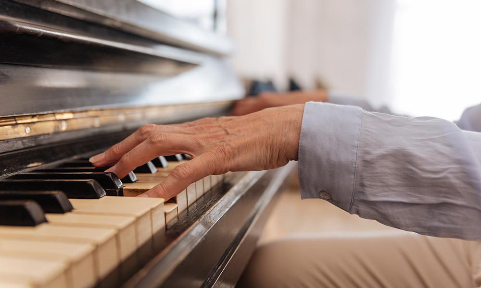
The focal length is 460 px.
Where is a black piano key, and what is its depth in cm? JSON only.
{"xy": [95, 175], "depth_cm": 34.3}
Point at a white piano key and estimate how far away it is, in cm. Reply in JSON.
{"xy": [103, 222], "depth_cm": 27.5}
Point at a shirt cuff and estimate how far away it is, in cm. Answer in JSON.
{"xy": [329, 152], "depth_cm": 39.2}
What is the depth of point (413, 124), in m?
0.397
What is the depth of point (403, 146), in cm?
37.7
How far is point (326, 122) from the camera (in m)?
0.396
